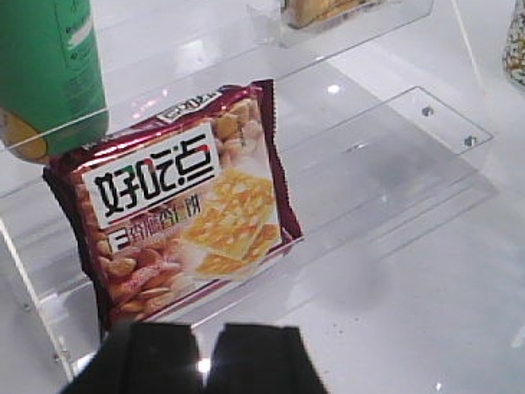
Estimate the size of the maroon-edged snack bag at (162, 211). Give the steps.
True span ~ 13.5 cm
Opposite edges: (78, 243), (280, 167)
Apparent span = sqrt((280 - 78)**2 + (243 - 167)**2) = 216 px
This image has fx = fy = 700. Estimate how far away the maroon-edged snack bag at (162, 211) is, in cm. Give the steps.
Distance from the camera = focal length * true span / apparent span = 700 * 13.5 / 216 = 43.8 cm
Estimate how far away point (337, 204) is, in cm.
52.1
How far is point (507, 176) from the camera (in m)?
0.536
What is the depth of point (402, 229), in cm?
50.3
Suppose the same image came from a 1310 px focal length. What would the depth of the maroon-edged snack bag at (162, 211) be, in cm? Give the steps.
Distance from the camera = focal length * true span / apparent span = 1310 * 13.5 / 216 = 81.9 cm
